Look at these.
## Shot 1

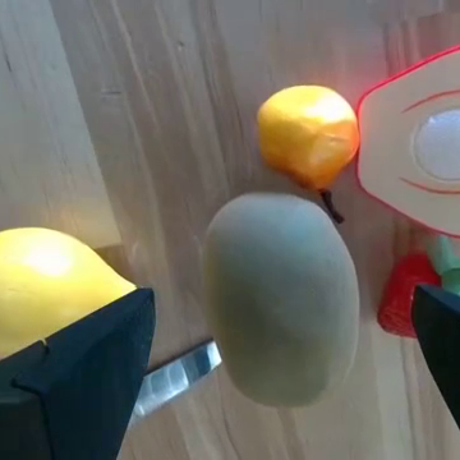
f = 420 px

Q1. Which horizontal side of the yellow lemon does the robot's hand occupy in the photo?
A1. right

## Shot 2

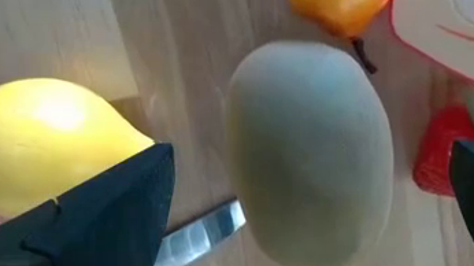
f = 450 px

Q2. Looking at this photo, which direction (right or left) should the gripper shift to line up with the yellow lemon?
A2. left

